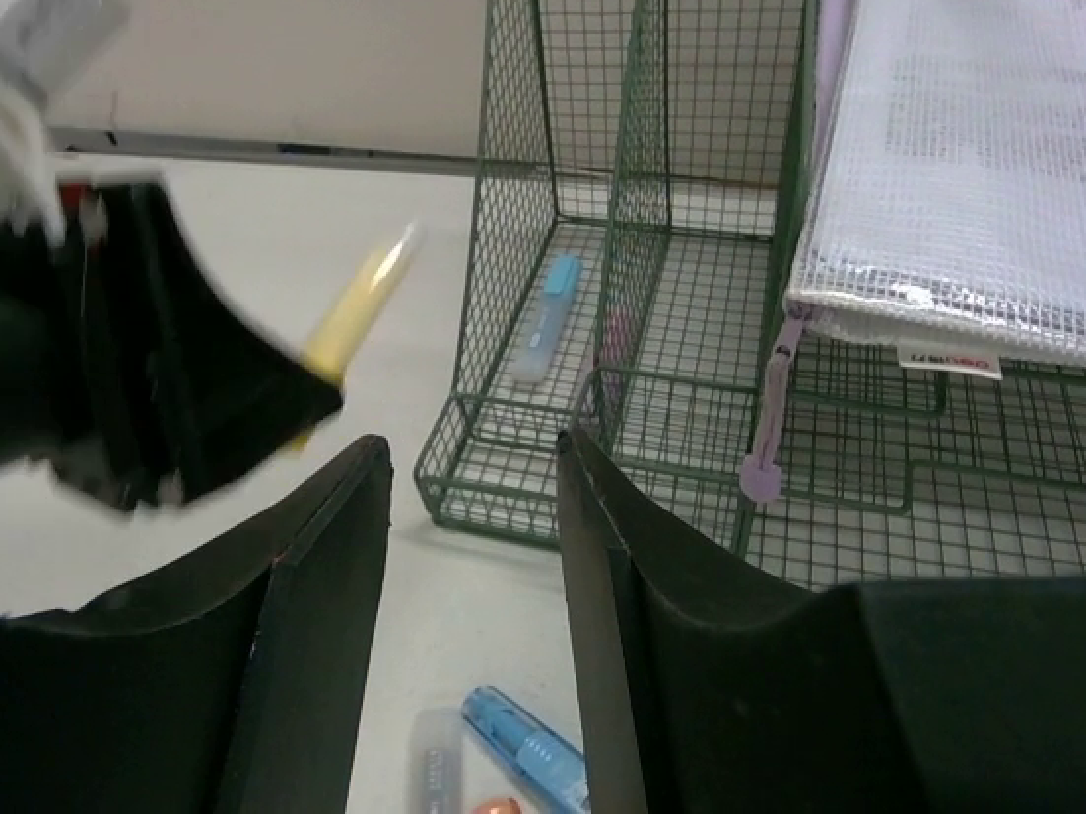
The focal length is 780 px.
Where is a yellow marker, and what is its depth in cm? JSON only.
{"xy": [345, 326], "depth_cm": 30.3}
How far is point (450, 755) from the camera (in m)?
0.360
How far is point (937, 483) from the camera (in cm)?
43.1
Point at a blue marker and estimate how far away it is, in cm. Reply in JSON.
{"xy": [529, 369], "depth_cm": 51.6}
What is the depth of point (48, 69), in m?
0.205
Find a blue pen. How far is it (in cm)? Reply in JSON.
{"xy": [521, 740], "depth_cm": 35.0}
